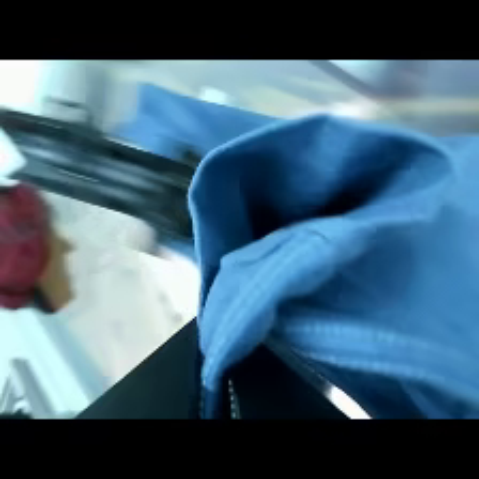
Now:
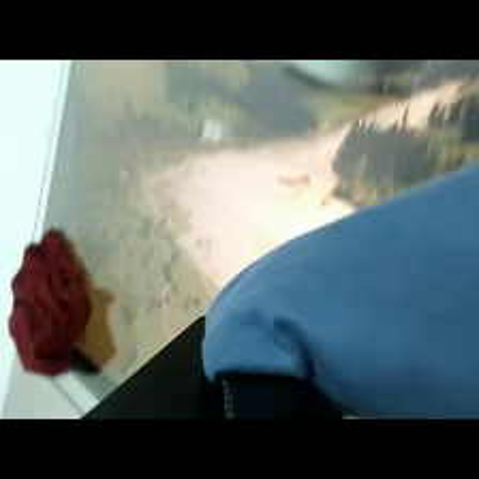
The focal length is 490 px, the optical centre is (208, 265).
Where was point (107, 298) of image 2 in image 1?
[67, 246]
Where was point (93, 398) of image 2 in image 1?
[42, 338]
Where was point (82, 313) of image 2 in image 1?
[41, 257]
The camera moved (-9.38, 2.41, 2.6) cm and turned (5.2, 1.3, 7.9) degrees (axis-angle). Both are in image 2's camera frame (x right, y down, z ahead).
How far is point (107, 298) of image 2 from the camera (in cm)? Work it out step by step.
Match in image 1: (67, 246)
Lens distortion: small
Without the rotation = (67, 246) rotated by (-5.2, -1.3, -7.9) degrees = (56, 311)
Disparity in x = 56 - 107 = -51 px
Pixels from centre = 56 - 208 = -152 px
Depth = (focal length · move right - pixels from centre · move ahead) / disparity = (490 · (-9.38) - (-152) · 2.6) / (-51) = (-4596.2 - (-395.2)) / (-51) = -4201 / (-51) = 82.4 cm
